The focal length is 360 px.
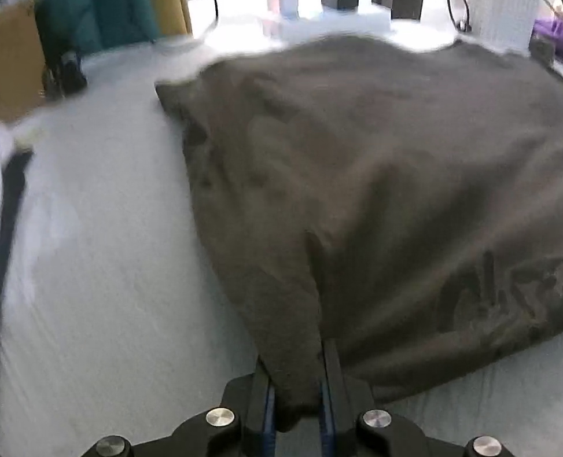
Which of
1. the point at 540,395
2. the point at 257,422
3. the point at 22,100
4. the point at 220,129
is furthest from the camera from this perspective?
the point at 22,100

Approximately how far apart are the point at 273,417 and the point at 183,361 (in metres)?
0.083

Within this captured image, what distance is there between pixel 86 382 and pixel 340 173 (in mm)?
176

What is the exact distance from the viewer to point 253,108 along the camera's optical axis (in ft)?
0.833

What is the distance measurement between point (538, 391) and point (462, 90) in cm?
27.7

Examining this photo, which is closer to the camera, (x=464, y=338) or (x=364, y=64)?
(x=464, y=338)

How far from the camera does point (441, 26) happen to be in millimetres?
483

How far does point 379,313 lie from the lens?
146 mm

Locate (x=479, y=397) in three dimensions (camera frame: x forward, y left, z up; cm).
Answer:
(13.1, -9.1, -7.6)

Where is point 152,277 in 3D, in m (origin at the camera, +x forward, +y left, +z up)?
(0.180, 0.069, -0.025)

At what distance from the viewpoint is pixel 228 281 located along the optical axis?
0.151 meters

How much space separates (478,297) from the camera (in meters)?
0.153

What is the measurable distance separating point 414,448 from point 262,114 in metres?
0.231

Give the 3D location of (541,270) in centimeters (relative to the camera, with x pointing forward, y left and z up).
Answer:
(16.2, -14.8, -2.1)

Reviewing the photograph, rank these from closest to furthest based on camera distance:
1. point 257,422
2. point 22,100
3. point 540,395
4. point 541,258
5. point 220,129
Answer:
point 257,422 < point 540,395 < point 541,258 < point 220,129 < point 22,100

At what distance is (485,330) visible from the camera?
0.141 m

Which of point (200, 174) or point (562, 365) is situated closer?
point (562, 365)

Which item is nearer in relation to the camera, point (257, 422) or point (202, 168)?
point (257, 422)

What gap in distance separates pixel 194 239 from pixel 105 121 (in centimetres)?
18.3

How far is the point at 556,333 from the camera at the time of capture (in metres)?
0.142

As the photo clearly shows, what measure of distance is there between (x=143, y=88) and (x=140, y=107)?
0.146 feet

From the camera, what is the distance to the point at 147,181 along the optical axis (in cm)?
23.1

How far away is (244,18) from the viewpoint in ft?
1.594
